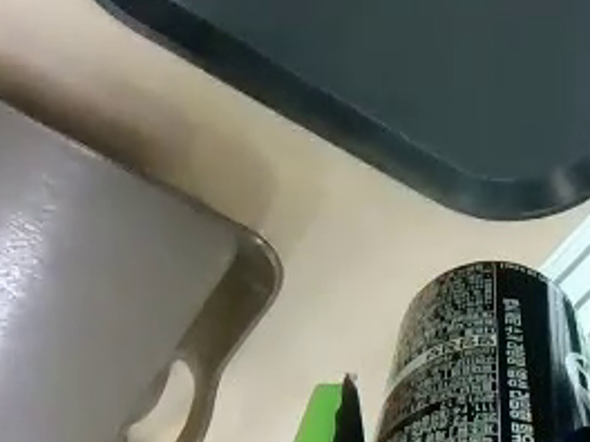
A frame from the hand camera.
Input: Is point (436,61) nearer to the camera than point (559,344), or the other way round? Answer in a sentence.
Output: Of point (559,344) and point (436,61), nearest the camera position is point (559,344).
Input: hey which is further back, point (309,79) or point (276,423)
Answer in a sentence.
Output: Of the pair point (309,79) and point (276,423), the one farther out is point (276,423).
Input: In the actual world, point (559,344) is how far from point (436,61)? Tell me briefly.
Output: The distance from point (559,344) to point (436,61) is 18.3 centimetres.
Input: How do point (334,195) and point (584,5) compare, which is closer to the camera? Answer in a sentence.
Output: In this photo, of point (334,195) and point (584,5), the one closer to the camera is point (584,5).
Input: what depth is point (164,130) at
Tell me briefly.
Output: Point (164,130) has a depth from the camera of 34.0 centimetres.
Input: How far do you reckon point (334,195) is from point (309,79)? Answer in a sentence.
Output: Taking depth into account, point (334,195) and point (309,79) are 5.6 centimetres apart.
Input: How far would I have to move to get from point (276,423) to point (584,5) in a straight line? Tell me briefly.
Output: The distance separating point (276,423) and point (584,5) is roughly 27.3 centimetres.
